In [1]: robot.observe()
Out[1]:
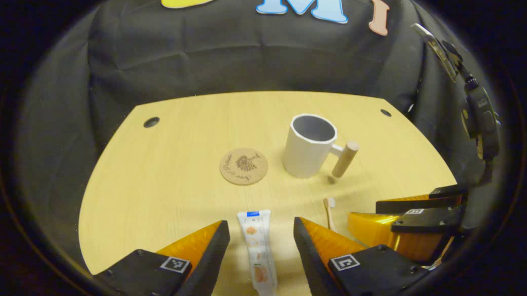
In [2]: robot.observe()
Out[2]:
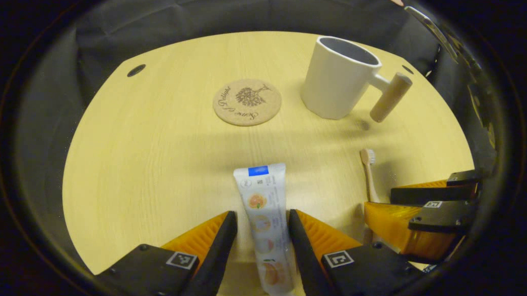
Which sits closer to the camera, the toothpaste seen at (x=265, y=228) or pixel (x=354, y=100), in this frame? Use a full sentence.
Checking the toothpaste seen at (x=265, y=228) against pixel (x=354, y=100), the one with less depth is the toothpaste seen at (x=265, y=228).
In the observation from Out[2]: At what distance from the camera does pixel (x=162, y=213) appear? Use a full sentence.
The distance from the camera to pixel (x=162, y=213) is 13.0 cm.
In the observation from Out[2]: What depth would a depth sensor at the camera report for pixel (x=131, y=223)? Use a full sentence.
The distance between the lens and pixel (x=131, y=223) is 11.8 cm.
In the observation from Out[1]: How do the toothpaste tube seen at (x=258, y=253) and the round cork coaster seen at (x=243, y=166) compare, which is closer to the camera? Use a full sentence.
Of the toothpaste tube seen at (x=258, y=253) and the round cork coaster seen at (x=243, y=166), the shallower in depth is the toothpaste tube.
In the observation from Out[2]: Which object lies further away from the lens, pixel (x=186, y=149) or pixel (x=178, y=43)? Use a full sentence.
Comparing pixel (x=186, y=149) with pixel (x=178, y=43), the object at greater depth is pixel (x=178, y=43).
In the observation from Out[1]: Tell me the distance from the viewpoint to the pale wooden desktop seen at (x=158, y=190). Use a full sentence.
In camera coordinates, the pale wooden desktop seen at (x=158, y=190) has a depth of 24.0 cm.
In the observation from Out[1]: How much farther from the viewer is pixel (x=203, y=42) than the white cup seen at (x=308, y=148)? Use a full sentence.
Behind the white cup seen at (x=308, y=148), at a greater camera distance, sits pixel (x=203, y=42), by 28.7 cm.
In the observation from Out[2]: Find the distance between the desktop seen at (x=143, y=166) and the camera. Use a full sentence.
Measured from the camera, the desktop seen at (x=143, y=166) is 15.5 cm away.
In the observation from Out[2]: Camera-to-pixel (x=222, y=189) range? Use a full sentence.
The depth at pixel (x=222, y=189) is 14.9 cm.
